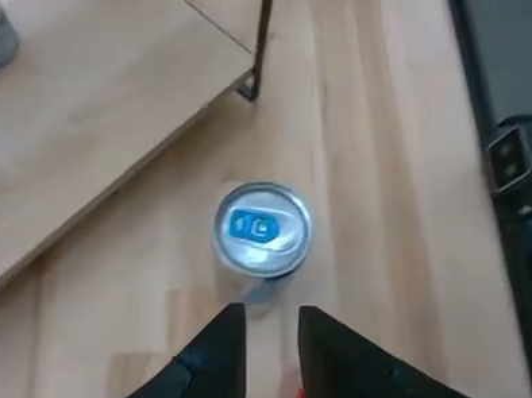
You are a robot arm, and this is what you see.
Operator: The gripper tips — how far from the blue-topped can near <263, 227>? [inches] Tell me briefly.
Robot: Close to 4.6 inches.
